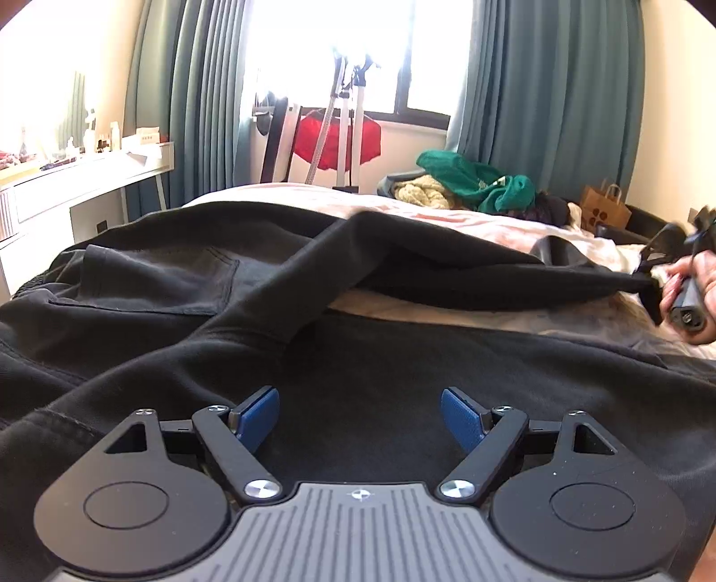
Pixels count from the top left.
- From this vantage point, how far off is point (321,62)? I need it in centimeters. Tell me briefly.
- Relative to the camera, point (321,62) sits at a depth of 149.6 cm.
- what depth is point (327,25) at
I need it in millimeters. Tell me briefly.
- Point (327,25) is at a depth of 1371 mm.
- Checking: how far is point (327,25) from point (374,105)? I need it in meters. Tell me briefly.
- Between point (327,25) and point (374,105), the distance is 0.595 m.
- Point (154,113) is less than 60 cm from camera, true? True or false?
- false
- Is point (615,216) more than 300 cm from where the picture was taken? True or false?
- false
